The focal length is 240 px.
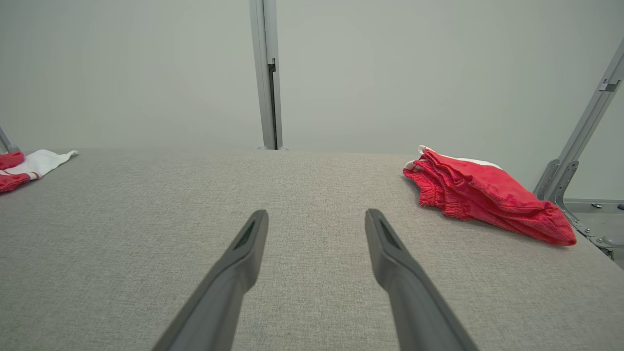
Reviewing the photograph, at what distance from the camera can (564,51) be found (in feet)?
2.10

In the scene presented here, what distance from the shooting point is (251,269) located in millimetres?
81

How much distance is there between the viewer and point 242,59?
0.69 m

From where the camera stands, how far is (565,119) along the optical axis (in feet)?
2.39

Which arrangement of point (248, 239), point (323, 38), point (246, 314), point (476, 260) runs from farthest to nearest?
point (323, 38) > point (476, 260) > point (246, 314) > point (248, 239)

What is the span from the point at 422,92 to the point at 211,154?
0.62 metres

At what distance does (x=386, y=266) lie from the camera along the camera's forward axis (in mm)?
80

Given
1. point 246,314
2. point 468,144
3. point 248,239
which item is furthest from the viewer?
point 468,144

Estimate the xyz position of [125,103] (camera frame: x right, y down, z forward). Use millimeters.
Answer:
(-592, -229, 761)

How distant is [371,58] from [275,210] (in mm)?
575

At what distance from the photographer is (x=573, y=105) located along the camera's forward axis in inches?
27.89

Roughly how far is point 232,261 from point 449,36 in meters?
0.80

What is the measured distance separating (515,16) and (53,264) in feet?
3.30

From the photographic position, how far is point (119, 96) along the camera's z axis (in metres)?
0.75

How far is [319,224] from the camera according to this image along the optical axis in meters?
0.27

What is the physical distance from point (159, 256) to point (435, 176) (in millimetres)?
317

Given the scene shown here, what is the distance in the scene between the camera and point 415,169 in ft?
1.17

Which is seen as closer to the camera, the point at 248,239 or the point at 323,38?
the point at 248,239

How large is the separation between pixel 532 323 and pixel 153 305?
29.6 centimetres

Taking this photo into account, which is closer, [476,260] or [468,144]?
[476,260]

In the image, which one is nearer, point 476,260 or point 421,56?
point 476,260

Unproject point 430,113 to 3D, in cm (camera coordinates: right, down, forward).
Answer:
(36.8, -19.0, 74.2)

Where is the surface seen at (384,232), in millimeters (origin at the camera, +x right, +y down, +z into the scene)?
(28, 22, 91)
